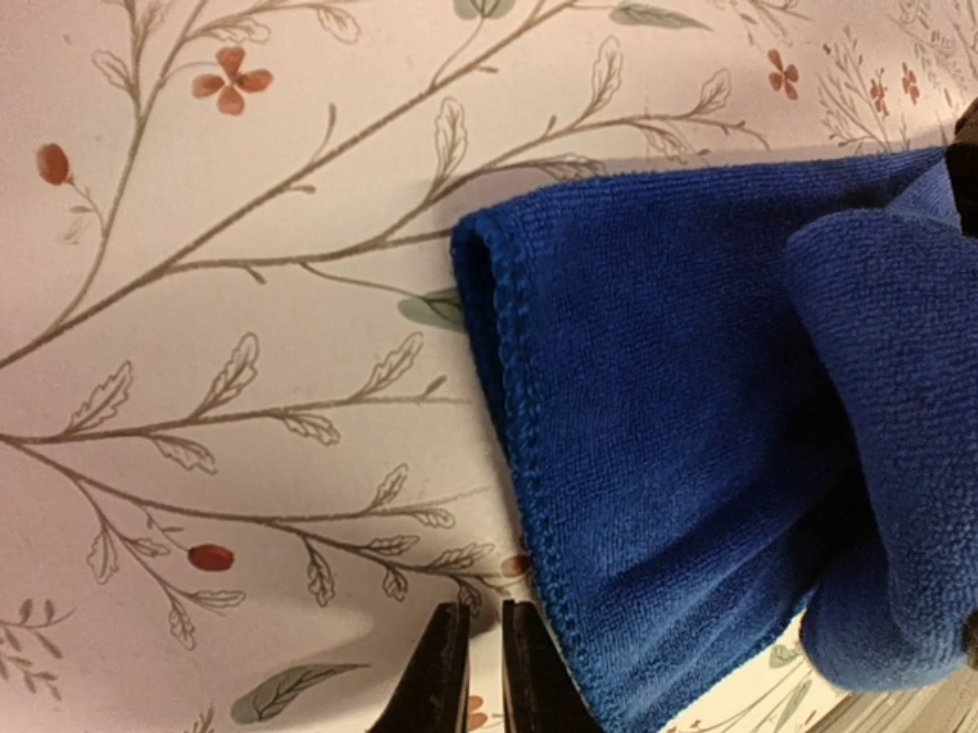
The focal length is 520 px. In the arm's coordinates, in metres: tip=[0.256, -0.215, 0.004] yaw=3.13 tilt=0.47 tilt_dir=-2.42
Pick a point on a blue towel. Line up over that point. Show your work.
Blue towel: pixel (728, 355)
Spot straight below the gripper: (480, 614)
Gap right in the image ≈ 0.054 m
Gap up in the image ≈ 0.051 m
Image right, in the arm's axes = (cos(yaw), sin(yaw)) = (cos(3.13), sin(3.13)) = (-1.000, 0.012)
Image up, in the arm's axes = (-sin(yaw), cos(yaw)) = (-0.012, -1.000)
Move = gap right · image right + gap up · image up = 0.054 · (-1.000, 0.012) + 0.051 · (-0.012, -1.000) = (-0.055, -0.050) m
Target = tip + move = (0.256, -0.215) + (-0.055, -0.050) = (0.201, -0.265) m
Length of the move = √((-0.055)² + (-0.050)²) = 0.074 m
Already lined up (within 0.02 m)? 0.074 ≥ 0.02, so no
